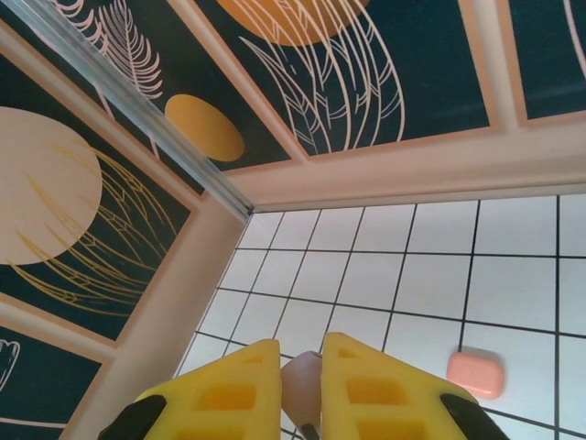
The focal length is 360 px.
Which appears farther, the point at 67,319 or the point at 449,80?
the point at 67,319

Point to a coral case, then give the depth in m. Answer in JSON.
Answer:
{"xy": [476, 374], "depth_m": 0.412}

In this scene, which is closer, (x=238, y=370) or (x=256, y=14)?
(x=238, y=370)

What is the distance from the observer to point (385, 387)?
0.231 ft

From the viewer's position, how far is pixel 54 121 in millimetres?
616

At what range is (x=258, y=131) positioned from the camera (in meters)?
0.674

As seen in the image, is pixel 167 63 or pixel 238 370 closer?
pixel 238 370

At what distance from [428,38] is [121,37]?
0.484 metres

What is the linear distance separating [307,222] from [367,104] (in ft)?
0.959

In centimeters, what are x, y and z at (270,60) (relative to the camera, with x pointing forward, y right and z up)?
(52.6, -3.2, 23.9)

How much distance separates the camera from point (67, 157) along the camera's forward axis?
63.1cm

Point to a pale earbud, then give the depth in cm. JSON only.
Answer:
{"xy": [302, 390], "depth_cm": 9.3}

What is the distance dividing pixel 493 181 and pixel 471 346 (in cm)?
26.7

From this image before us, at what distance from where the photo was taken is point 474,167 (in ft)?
1.831

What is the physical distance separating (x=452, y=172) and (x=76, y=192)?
64.9 cm

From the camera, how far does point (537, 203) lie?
1.662ft

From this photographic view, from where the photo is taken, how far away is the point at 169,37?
0.557m

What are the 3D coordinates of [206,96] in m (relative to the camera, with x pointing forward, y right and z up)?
(0.643, -0.154, 0.227)

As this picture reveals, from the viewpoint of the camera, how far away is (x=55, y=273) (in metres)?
0.614
